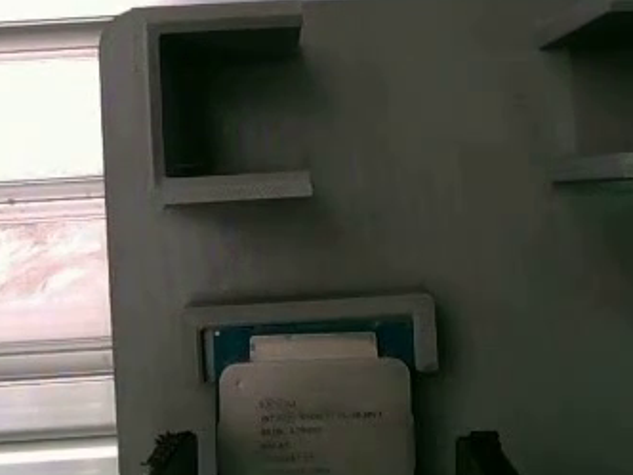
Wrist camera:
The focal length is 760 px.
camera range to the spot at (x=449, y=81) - 18.4cm.
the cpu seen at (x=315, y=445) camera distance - 17.1cm.
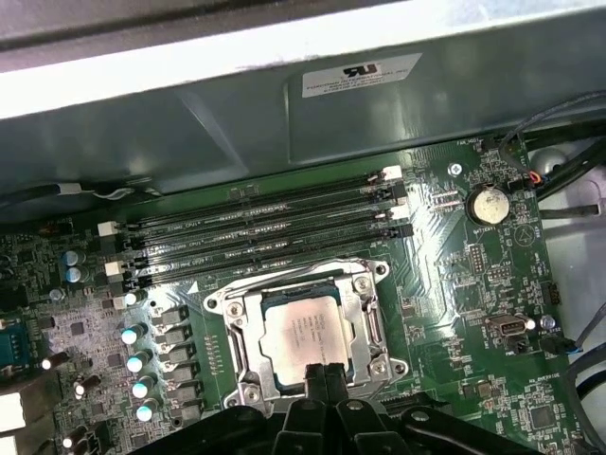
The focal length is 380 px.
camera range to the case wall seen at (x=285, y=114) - 12.1cm.
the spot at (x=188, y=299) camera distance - 20.7cm.
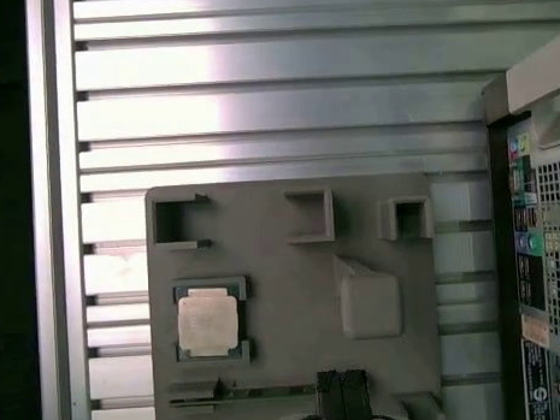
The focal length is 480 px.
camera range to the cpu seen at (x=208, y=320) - 35.1cm.
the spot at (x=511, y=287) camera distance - 34.6cm.
